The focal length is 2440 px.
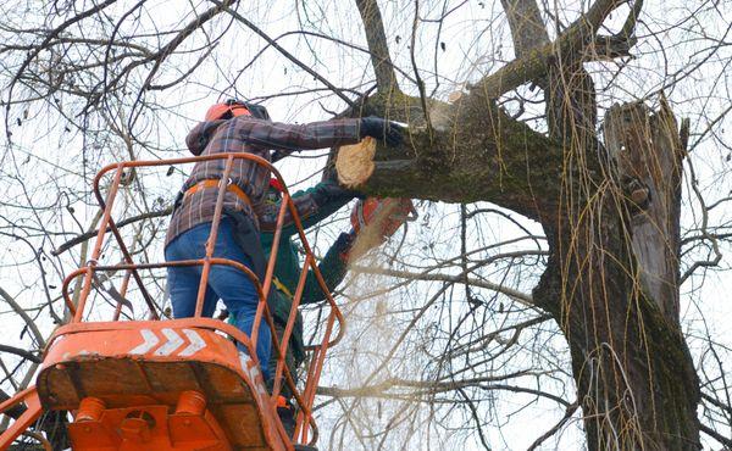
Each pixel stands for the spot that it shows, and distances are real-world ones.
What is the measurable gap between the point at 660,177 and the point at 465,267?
2.02 metres

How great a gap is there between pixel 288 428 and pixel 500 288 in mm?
2840

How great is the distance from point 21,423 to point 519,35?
316 centimetres

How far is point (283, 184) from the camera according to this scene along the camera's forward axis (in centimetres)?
927

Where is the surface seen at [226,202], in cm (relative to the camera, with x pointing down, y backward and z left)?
(-9, -1022, 58)

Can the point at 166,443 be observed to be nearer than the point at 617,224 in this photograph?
Yes

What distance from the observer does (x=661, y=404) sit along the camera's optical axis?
10.9 metres

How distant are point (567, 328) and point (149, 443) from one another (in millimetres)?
3140

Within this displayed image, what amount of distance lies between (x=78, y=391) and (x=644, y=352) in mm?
3421

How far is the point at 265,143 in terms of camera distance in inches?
430

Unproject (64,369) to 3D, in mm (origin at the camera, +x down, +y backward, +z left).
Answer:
(487, -8227, 1017)

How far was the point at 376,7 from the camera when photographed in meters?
11.2

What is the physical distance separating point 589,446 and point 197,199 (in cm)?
201

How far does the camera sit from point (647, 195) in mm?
11398

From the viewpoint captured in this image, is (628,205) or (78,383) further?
(628,205)

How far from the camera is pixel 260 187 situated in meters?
10.8

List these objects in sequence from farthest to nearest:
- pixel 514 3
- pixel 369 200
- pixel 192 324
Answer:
pixel 369 200
pixel 514 3
pixel 192 324

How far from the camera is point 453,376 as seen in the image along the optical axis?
40.8 ft

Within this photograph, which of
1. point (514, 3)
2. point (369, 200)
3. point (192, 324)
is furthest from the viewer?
point (369, 200)

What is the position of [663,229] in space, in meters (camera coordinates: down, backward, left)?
(0.02, -11.34, -1.38)

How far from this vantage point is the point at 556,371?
13.3 metres

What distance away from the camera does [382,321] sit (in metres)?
12.4

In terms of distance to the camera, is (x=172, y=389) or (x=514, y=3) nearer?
(x=172, y=389)
